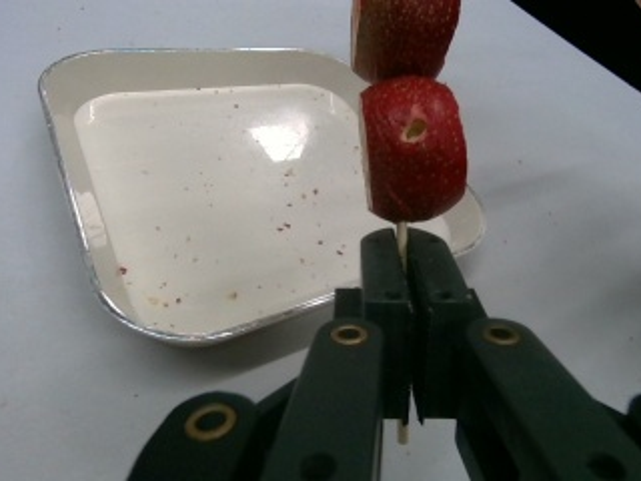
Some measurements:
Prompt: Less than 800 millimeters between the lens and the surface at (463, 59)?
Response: yes

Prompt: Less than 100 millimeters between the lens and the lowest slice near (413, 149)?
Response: yes

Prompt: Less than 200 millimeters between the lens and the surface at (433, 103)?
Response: yes

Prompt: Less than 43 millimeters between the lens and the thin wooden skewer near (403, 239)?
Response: no

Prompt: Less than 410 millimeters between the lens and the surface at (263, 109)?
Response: yes

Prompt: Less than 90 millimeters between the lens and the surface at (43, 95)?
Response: no

